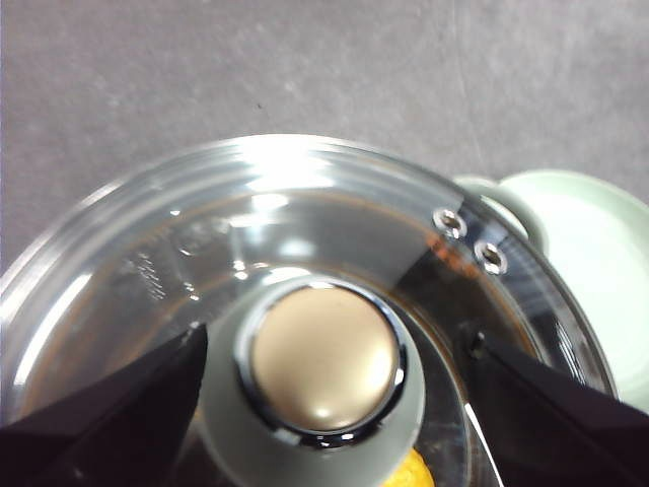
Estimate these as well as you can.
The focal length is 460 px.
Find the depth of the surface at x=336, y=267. 9.6 in
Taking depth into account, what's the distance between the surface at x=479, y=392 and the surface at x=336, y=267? 5.3 in
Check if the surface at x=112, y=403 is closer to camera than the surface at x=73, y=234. Yes
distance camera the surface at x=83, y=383 7.8 in
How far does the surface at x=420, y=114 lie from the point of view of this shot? 17.4 in
